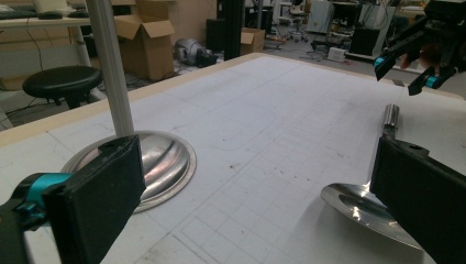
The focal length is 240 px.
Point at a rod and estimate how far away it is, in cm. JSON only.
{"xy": [122, 101], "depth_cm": 23.1}
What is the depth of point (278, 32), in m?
4.329
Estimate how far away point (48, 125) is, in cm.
34.4
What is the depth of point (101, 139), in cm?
32.0
